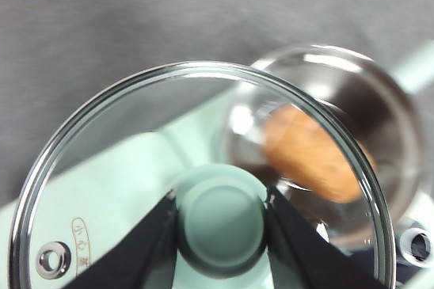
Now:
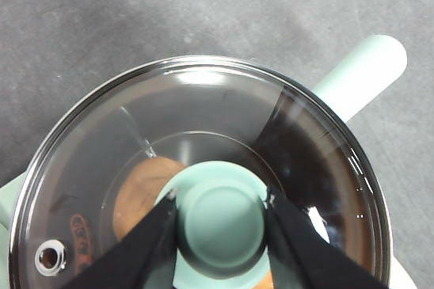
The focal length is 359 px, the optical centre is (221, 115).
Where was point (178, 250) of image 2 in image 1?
moved
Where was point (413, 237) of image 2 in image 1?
out of view
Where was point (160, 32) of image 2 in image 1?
[261, 31]
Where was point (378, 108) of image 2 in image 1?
[422, 102]
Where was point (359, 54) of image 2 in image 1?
[420, 52]
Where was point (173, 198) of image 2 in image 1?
on the gripper
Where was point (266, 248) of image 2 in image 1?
on the gripper
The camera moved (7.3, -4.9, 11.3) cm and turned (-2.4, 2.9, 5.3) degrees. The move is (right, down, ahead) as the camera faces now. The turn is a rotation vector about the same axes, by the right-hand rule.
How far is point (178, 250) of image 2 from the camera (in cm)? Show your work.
Same point in image 1: it moved, so can't triangulate
Estimated depth: about 11.5 cm
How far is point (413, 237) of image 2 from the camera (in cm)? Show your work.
Same point in image 1: out of view, so can't triangulate
Estimated depth: about 31.2 cm
